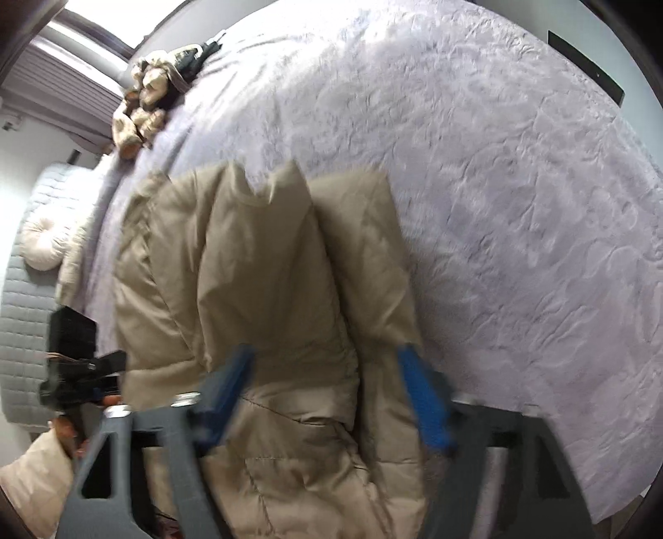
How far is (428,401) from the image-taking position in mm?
74

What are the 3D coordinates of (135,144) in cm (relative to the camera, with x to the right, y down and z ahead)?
(-63.6, -46.6, 59.2)

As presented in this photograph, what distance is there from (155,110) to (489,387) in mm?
982

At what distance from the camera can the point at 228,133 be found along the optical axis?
0.318 metres

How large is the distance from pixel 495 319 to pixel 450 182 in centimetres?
9.9

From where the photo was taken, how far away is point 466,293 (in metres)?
0.143

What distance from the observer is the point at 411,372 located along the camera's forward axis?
0.090 meters

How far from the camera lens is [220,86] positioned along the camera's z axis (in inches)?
16.37

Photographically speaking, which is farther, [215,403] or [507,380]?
[507,380]

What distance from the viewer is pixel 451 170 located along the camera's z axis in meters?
0.159

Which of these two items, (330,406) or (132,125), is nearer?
(330,406)

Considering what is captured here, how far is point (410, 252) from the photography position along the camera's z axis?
165 millimetres

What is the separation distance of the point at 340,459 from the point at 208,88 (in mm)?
734

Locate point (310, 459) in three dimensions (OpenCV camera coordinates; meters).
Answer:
(-0.006, 0.080, 0.097)

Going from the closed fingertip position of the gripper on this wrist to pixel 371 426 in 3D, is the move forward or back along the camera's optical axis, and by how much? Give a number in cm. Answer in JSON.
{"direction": "back", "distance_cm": 2.3}

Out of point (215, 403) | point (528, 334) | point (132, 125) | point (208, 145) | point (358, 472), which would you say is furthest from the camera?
point (132, 125)

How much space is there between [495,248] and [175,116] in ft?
2.558

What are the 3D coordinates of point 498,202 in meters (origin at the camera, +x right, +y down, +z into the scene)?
(0.118, -0.055, 0.138)

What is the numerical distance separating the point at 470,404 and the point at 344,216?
0.345 ft

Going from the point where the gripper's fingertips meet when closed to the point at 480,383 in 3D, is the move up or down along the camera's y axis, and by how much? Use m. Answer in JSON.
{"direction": "down", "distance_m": 0.025}

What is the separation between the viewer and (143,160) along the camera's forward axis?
54.0 centimetres

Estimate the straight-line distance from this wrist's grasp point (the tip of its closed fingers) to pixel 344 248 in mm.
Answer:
55

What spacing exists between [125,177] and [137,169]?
0.157m

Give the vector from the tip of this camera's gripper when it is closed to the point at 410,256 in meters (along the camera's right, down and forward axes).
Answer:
(0.056, -0.054, 0.036)

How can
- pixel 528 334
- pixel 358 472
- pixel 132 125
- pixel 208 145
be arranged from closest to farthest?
pixel 358 472 → pixel 528 334 → pixel 208 145 → pixel 132 125

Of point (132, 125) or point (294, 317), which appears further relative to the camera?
point (132, 125)

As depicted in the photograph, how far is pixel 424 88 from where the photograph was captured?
7.12 inches
